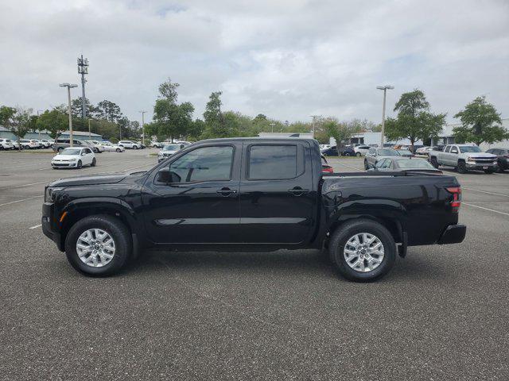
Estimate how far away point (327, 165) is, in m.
7.777
